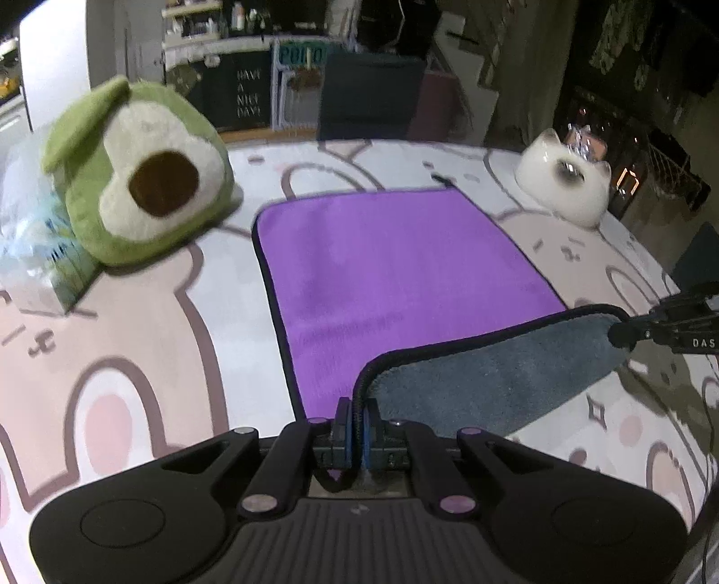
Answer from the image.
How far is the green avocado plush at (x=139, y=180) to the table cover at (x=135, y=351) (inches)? 5.8 in
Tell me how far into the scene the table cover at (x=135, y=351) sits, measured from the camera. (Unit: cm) 22.1 cm
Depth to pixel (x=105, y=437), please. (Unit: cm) 17.6 cm
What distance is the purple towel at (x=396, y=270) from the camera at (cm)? 30.7 cm
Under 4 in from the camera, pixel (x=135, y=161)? no
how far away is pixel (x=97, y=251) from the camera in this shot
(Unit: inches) 8.9 in
